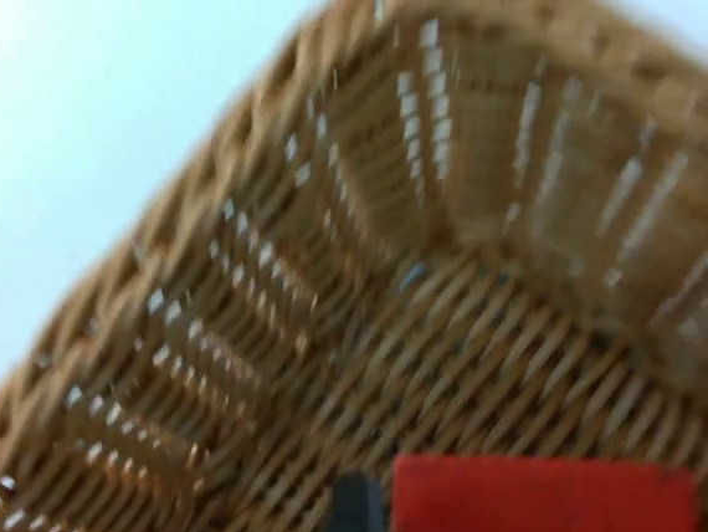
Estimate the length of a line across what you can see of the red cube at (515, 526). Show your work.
Physical span: about 4.9 cm
Endpoints: (393, 526), (698, 526)
Span in pixels = 698 - 393 = 305 px
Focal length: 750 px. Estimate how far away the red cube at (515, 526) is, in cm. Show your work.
Depth = focal length * physical span / span in pixels = 750 * 4.9 / 305 = 12.0 cm
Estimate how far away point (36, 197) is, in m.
0.235
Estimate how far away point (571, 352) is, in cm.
18.1
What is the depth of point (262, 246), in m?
0.163
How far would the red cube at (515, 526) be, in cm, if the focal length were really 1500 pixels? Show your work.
Depth = focal length * physical span / span in pixels = 1500 * 4.9 / 305 = 24.1 cm
